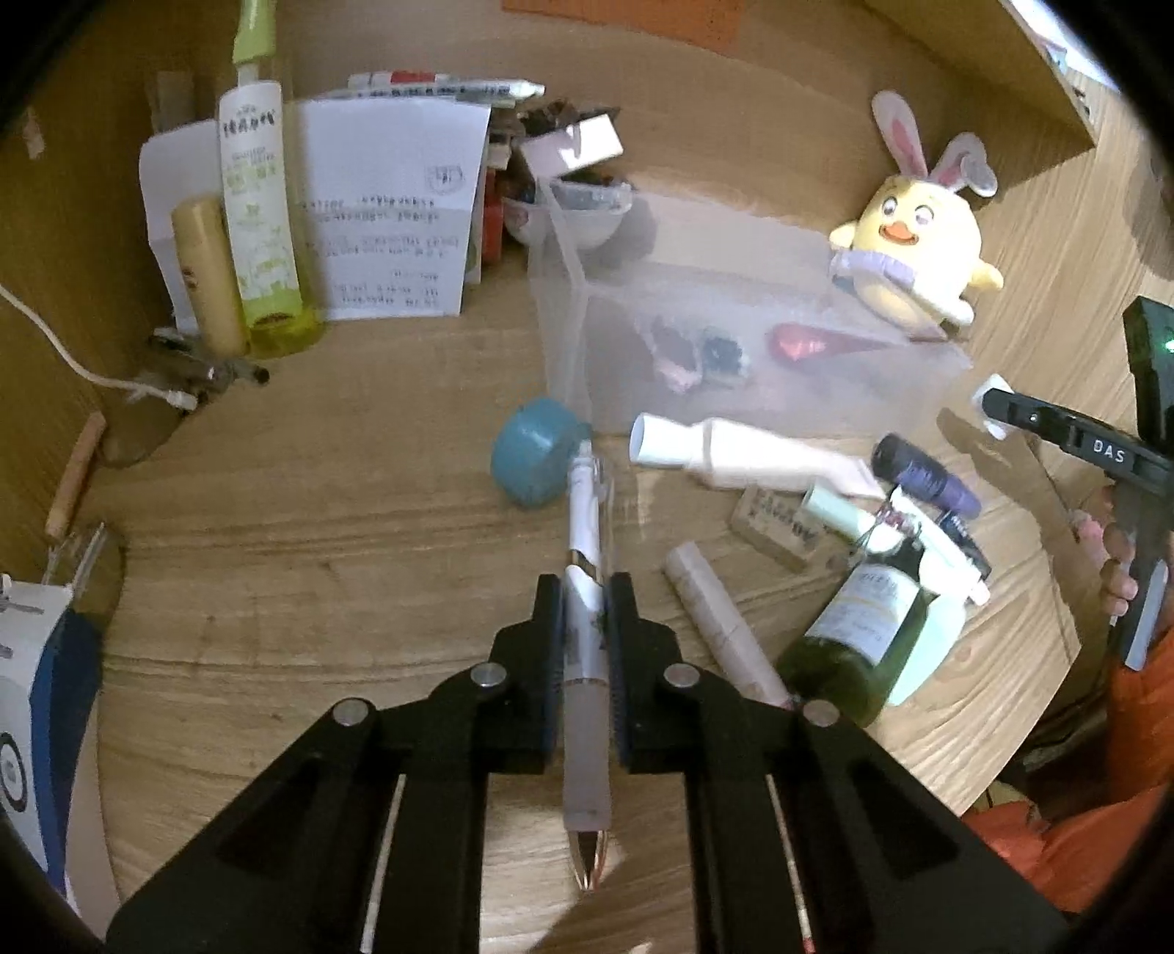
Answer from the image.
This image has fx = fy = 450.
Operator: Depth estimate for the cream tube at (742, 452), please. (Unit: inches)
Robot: 8 in
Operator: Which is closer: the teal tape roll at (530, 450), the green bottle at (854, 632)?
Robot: the green bottle
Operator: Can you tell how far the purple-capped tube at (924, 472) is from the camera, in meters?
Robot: 0.20 m
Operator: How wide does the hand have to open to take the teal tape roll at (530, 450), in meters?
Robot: 0.03 m
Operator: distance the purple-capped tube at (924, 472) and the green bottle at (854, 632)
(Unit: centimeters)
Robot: 15 cm
